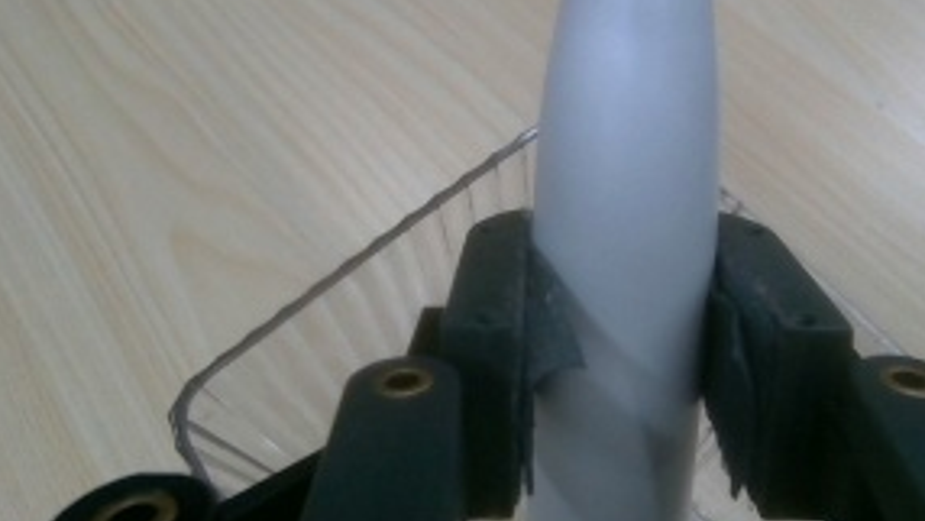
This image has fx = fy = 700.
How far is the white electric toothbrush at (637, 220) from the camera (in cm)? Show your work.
Physical span ≈ 2.3 cm
Opposite edges: (534, 218), (715, 222)
Span in the image = √((715 − 534)² + (222 − 218)²) = 181 px
Distance = focal length × physical span ÷ span in the image = 700 × 2.3 ÷ 181 = 8.9 cm
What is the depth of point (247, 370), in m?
0.217
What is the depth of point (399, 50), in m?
0.290
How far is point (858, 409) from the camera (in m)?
0.068
